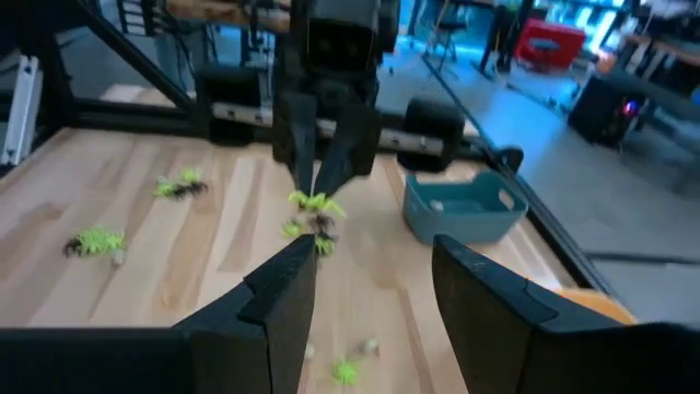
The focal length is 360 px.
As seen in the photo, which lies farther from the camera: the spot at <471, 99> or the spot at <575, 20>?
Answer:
the spot at <575, 20>
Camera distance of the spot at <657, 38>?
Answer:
2921 mm
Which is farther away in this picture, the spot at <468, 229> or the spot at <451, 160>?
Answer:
the spot at <468, 229>
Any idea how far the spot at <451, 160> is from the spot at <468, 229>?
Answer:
210 mm
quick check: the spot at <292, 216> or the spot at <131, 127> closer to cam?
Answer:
the spot at <292, 216>
